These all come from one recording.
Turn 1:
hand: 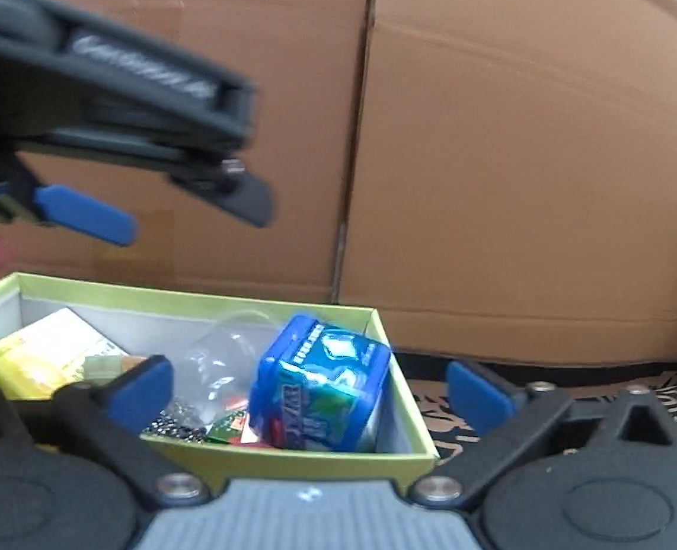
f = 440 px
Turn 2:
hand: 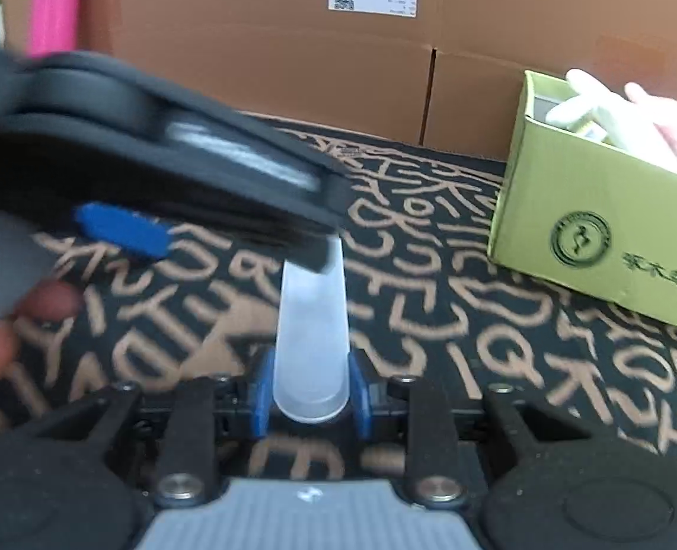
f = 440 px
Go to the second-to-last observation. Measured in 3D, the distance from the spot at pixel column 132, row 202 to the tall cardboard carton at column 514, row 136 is 0.304 m.
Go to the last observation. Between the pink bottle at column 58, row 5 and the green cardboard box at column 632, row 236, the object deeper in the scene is the pink bottle.
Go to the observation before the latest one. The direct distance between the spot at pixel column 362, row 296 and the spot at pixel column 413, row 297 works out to 0.042 m.
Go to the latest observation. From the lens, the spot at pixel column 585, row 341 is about 0.201 m away.
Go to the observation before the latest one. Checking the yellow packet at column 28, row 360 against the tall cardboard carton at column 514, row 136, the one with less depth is the yellow packet.
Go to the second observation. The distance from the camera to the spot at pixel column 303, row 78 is 0.388 m.
